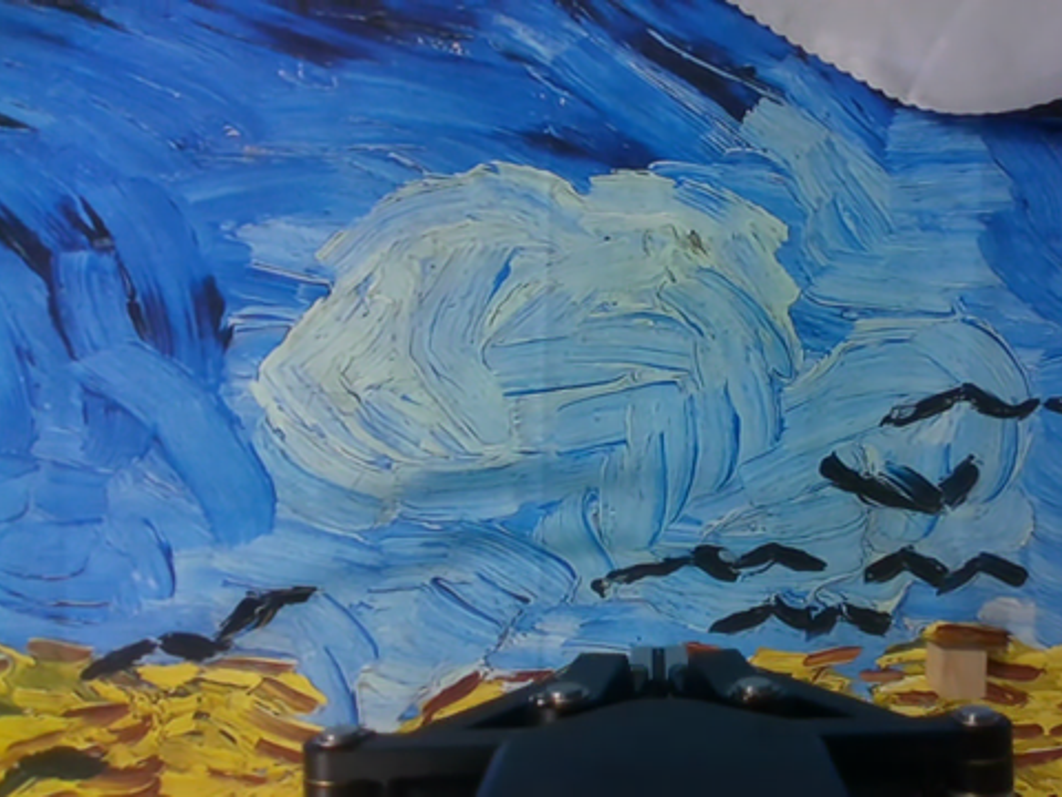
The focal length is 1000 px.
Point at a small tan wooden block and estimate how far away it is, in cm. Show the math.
Location: (959, 665)
Endpoints: (925, 669), (985, 673)
Size in the image = sqrt((985 - 925)**2 + (673 - 669)**2) = 60 px
Physical size ~ 2.5 cm
Depth = focal length * physical size / size in the image = 1000 * 2.5 / 60 = 41.7 cm
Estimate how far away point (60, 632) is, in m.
0.394
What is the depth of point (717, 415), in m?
0.431
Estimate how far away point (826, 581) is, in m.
0.435
